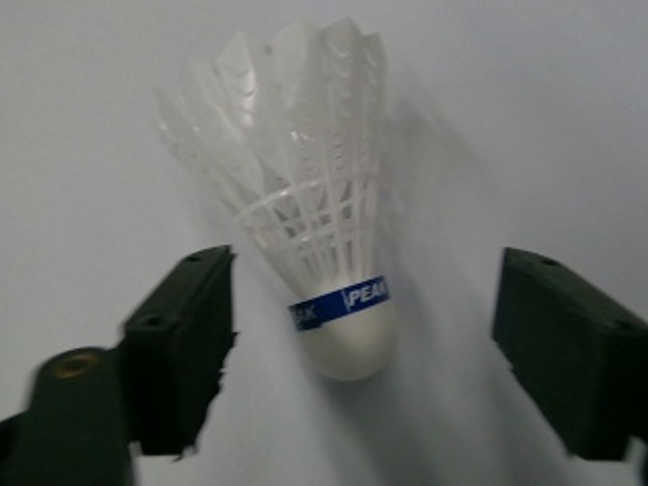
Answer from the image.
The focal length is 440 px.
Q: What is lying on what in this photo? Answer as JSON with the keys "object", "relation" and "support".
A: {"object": "shuttlecock", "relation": "on", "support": "pale surface"}
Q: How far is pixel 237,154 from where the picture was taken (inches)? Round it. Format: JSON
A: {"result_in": 4}
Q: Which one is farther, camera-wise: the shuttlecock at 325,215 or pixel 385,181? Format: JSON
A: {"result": "pixel 385,181"}
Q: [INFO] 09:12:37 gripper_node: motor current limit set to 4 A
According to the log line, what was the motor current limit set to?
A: 4 A
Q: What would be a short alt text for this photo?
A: White shuttlecock between dark gripper jaws
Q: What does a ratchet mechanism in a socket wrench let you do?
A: It lets you keep turning a fastener in one direction by swinging the handle back and forth without lifting the wrench off.
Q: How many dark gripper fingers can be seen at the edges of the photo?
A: Two
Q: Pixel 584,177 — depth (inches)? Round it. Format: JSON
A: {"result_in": 5}
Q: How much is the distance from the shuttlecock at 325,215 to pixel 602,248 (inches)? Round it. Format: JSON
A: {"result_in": 3}
